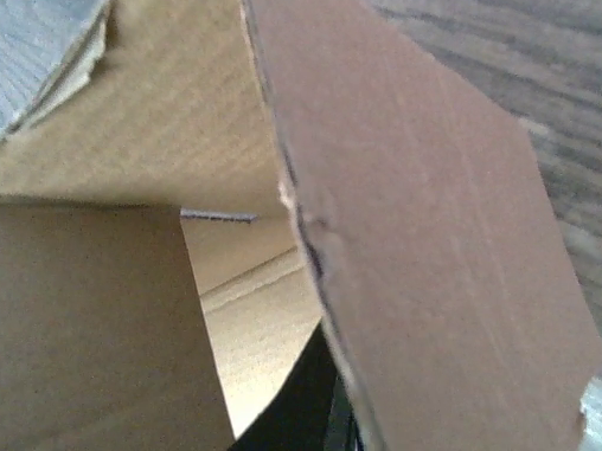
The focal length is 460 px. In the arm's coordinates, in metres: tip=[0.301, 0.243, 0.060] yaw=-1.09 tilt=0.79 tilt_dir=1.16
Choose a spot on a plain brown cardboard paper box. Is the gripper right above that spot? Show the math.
Plain brown cardboard paper box: pixel (226, 78)
Where the gripper would land: (443, 305)
Offset right in the picture ≈ 0.003 m
Offset up in the picture ≈ 0.042 m
Picture right, in the arm's axes = (cos(yaw), sin(yaw)) = (cos(-1.09), sin(-1.09)) = (0.462, -0.887)
Picture up, in the arm's axes = (-sin(yaw), cos(yaw)) = (0.887, 0.462)
Move = offset right * picture right + offset up * picture up = 0.003 * (0.462, -0.887) + 0.042 * (0.887, 0.462) = (0.039, 0.017) m
Target = tip + move = (0.301, 0.243) + (0.039, 0.017) = (0.340, 0.260) m
Length of the move = sqrt(0.039^2 + 0.017^2) = 0.043 m
Lined up (within 0.02 m)? 0.043 >= 0.02, so no
